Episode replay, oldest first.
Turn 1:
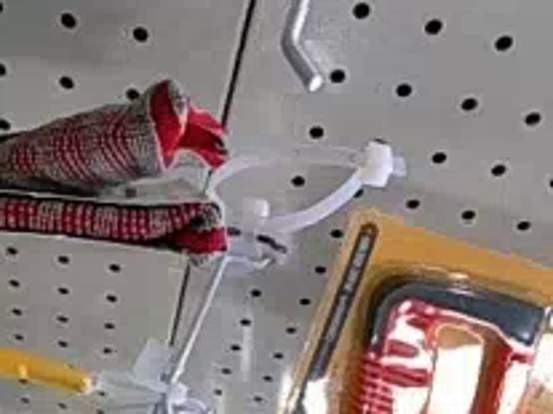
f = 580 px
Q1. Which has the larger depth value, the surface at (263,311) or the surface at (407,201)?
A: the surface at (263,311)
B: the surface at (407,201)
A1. A

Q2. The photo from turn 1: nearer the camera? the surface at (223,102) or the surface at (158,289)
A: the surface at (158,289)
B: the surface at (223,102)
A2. B

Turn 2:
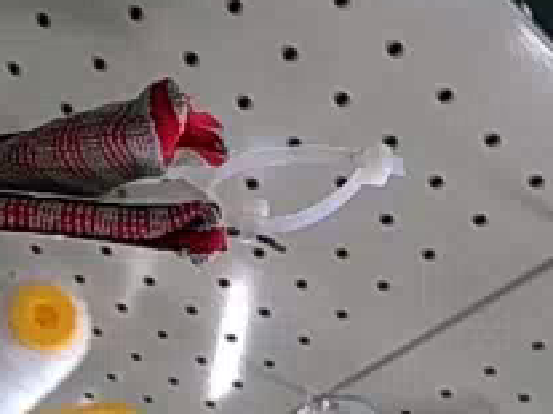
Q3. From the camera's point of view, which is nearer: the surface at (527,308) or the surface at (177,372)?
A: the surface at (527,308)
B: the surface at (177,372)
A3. A

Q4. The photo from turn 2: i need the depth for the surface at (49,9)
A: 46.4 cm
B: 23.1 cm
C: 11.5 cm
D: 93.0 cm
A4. B

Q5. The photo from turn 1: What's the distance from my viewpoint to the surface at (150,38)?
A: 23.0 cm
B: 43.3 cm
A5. A

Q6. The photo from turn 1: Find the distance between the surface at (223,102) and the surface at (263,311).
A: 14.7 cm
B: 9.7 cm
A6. A

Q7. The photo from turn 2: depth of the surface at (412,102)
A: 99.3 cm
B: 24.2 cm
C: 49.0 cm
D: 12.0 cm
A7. B

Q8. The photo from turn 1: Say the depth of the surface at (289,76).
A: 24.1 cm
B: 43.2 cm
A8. A

